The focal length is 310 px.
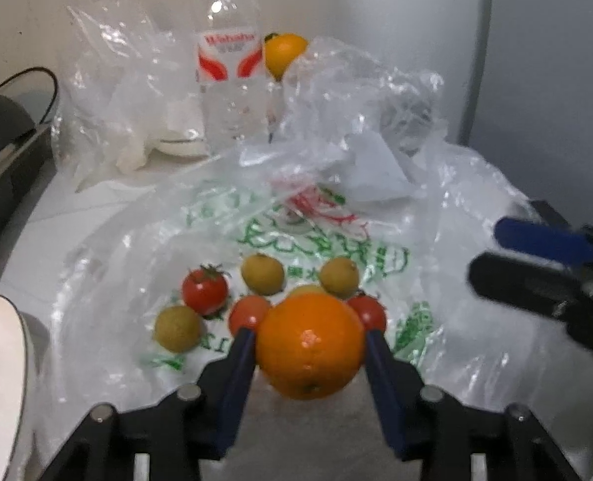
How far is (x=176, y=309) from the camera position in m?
0.151

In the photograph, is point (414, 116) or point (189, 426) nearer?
point (189, 426)

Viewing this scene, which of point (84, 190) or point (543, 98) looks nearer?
point (84, 190)

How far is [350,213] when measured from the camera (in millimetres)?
216

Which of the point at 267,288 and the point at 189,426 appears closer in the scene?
the point at 189,426

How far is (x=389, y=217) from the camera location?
228mm

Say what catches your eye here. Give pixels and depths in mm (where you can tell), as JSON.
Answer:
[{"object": "water bottle", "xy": [229, 70]}, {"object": "flattened plastic bag", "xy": [310, 460], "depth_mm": 109}, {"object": "large orange", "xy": [310, 355], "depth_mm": 98}]

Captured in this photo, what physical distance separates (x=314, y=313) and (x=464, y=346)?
0.343 ft

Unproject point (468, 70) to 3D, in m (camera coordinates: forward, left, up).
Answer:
(0.645, -0.465, 0.483)

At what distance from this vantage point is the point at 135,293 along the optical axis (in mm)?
148

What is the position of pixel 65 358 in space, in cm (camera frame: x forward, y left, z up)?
(9.3, 9.8, -4.7)

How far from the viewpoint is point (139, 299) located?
151 millimetres

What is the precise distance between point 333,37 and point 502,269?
607 mm

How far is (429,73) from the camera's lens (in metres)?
0.208

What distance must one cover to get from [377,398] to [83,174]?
0.399 meters

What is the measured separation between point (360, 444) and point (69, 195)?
1.316ft

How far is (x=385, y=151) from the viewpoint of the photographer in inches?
8.73

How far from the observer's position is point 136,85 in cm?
22.1
